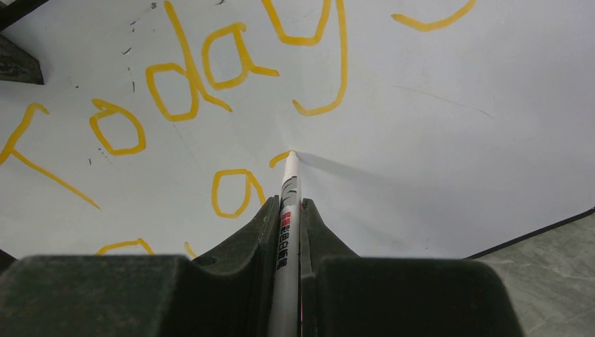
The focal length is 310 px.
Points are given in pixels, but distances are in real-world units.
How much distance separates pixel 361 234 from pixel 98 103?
0.19 m

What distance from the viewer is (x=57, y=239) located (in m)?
0.20

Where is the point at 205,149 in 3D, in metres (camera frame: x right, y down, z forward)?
(-0.057, -0.010, 0.179)

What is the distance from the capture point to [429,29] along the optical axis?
155 millimetres

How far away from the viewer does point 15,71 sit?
0.14 m

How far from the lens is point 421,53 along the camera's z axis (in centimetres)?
16.1

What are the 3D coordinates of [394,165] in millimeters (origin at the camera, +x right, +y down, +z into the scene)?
(60, -1, 199)

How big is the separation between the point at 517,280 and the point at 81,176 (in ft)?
1.17

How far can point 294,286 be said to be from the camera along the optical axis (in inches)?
3.59

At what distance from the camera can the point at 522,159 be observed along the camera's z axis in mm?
208

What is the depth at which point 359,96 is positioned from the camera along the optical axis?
0.17m

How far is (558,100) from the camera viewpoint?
18.6 centimetres

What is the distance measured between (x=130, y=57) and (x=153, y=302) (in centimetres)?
15.0

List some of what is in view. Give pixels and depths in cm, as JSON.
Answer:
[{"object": "marker", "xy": [290, 175], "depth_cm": 16.0}]

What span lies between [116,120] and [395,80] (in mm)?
154

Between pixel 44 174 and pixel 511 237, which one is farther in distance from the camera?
pixel 511 237

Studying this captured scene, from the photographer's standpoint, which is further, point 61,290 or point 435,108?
point 435,108
